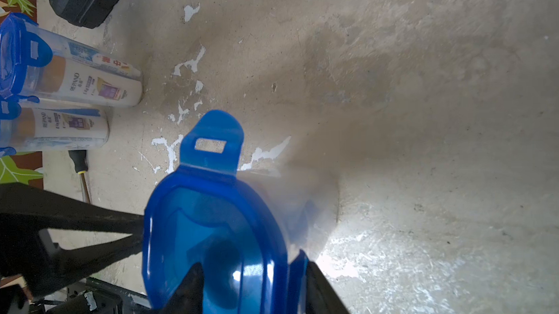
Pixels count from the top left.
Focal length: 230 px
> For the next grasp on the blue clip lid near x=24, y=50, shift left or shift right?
Left!
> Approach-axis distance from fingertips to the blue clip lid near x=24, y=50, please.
That'd be 7.4 in.
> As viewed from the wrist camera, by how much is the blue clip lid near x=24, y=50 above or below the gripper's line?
Go 2.6 in up.
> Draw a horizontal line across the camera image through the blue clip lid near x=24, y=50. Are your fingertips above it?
No.
